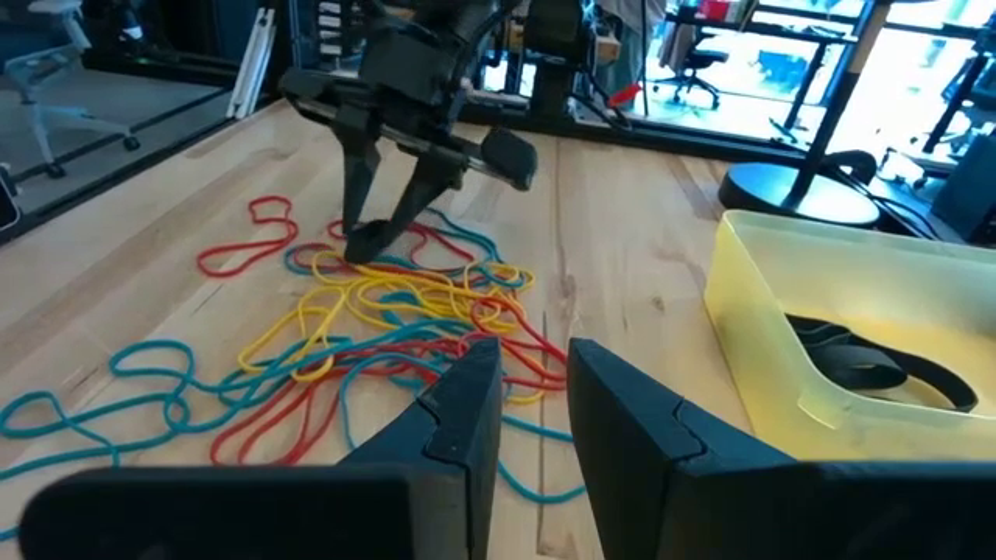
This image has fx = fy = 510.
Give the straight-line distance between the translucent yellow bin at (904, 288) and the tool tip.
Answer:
The gap is 0.404 metres.
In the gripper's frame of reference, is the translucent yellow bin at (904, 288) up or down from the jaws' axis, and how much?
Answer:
Move 0.086 metres down.
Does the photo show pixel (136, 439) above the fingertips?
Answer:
No.
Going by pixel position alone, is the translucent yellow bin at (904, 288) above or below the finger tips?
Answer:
The translucent yellow bin at (904, 288) appears above the finger tips in the picture.
